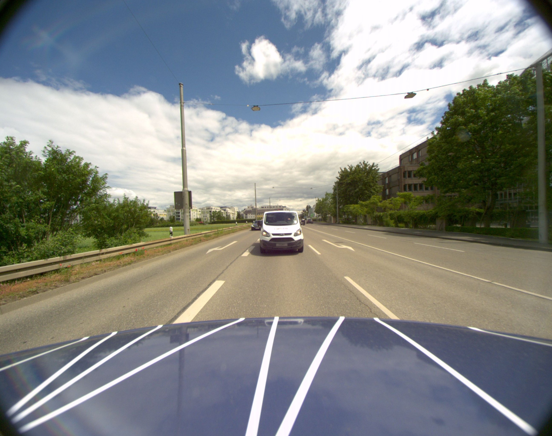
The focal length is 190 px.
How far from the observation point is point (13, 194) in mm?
4444

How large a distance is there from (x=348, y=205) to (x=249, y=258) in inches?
1484

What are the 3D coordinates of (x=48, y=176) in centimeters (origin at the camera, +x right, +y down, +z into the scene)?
(-573, -109, 485)

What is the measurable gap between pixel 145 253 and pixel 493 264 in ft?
42.9

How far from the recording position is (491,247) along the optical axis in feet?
33.6

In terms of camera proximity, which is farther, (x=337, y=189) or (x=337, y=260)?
(x=337, y=189)

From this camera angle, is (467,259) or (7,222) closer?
(7,222)

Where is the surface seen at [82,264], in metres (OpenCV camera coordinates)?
(-5.66, 1.30, 5.62)

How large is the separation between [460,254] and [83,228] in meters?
14.2

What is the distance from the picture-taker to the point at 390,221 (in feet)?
88.5

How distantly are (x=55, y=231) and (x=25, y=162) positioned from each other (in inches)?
74.1

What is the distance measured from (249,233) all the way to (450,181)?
1901 cm

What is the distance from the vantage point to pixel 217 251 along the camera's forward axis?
10164 mm

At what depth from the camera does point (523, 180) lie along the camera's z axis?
13015mm

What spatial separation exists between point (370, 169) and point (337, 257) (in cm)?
4216

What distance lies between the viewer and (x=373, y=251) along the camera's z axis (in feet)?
31.2

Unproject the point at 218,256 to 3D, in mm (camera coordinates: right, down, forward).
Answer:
(-2668, 1676, 8847)

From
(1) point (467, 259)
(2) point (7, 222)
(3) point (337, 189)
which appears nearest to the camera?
(2) point (7, 222)

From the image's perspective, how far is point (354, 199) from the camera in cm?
4377

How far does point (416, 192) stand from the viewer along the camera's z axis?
4371cm

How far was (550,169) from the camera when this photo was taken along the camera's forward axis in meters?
10.0

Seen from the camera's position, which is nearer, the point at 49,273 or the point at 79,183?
the point at 49,273

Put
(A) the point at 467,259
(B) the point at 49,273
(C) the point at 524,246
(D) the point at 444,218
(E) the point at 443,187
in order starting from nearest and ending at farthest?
(B) the point at 49,273
(A) the point at 467,259
(C) the point at 524,246
(E) the point at 443,187
(D) the point at 444,218
